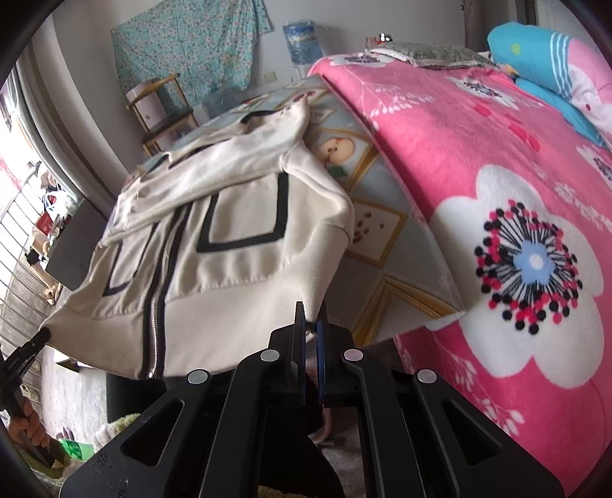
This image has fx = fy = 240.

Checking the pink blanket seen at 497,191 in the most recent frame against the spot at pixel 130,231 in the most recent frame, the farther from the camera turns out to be the spot at pixel 130,231 in the most recent frame.
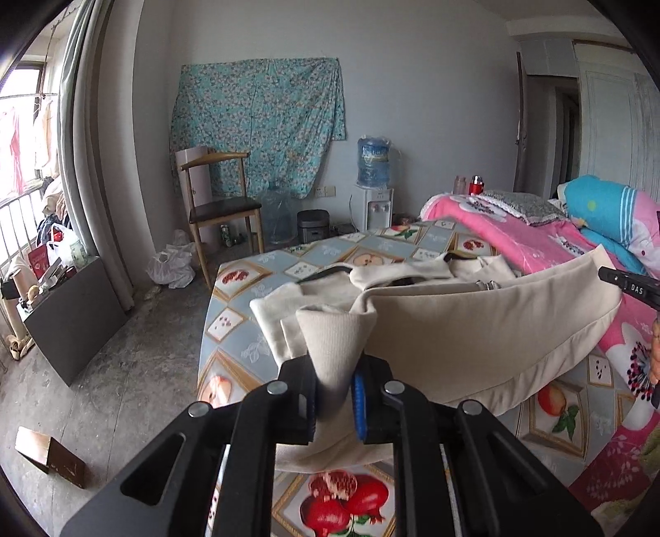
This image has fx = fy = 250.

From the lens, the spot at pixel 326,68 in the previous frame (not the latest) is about 24 inches away.
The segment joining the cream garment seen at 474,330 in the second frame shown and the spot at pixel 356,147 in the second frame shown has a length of 79 inches.
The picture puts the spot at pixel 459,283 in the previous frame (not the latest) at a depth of 8 inches.
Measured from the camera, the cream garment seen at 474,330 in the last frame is 6 inches away.
